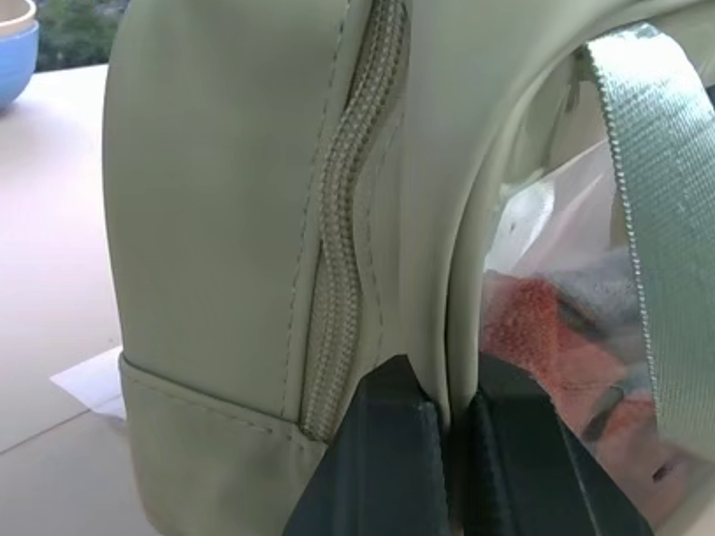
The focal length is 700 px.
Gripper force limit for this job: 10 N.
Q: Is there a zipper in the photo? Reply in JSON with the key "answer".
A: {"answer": "yes"}
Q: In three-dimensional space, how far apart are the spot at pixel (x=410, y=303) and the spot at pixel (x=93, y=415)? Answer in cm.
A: 17.8
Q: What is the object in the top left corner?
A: It is a blue bowl, partly in view.
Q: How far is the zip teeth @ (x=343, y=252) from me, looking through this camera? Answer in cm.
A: 11.1
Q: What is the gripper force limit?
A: 10 N
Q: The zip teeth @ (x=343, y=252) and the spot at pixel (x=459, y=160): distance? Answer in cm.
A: 3.4
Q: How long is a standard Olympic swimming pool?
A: A standard Olympic swimming pool is 50 metres long.
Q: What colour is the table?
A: White
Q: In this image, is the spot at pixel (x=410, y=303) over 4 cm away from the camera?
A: yep
